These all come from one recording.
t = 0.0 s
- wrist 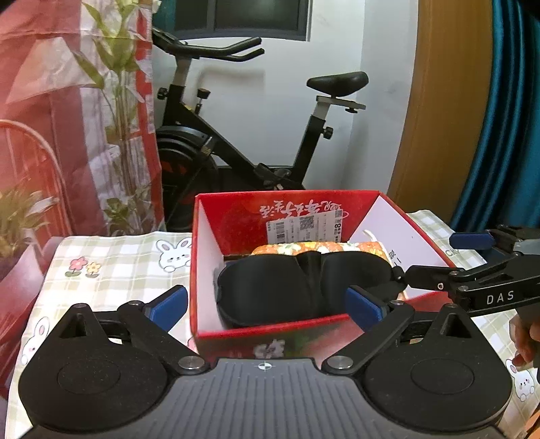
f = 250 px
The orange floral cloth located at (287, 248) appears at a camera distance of 329 millimeters.
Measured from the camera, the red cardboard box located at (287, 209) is 391 millimeters away.
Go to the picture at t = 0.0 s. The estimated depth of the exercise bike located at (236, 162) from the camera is 1050 millimeters.
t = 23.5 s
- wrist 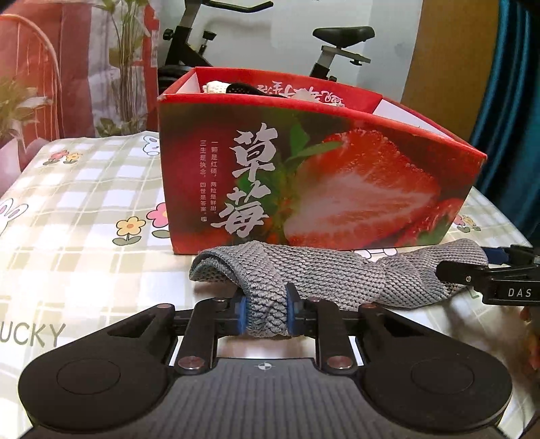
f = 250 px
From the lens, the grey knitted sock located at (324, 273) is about 162 millimeters away.
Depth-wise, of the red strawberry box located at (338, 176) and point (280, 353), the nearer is point (280, 353).
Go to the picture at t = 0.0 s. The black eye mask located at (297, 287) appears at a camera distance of 276 millimeters.
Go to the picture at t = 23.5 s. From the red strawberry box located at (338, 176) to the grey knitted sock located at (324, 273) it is 71 millimeters.
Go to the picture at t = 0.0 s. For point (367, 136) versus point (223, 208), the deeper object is point (367, 136).
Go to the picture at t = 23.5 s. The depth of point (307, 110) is 141 millimeters.
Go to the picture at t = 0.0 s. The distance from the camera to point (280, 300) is 259 millimeters.
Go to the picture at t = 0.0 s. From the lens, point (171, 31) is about 1032 millimeters away.
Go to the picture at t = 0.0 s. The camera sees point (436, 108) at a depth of 579 millimeters.
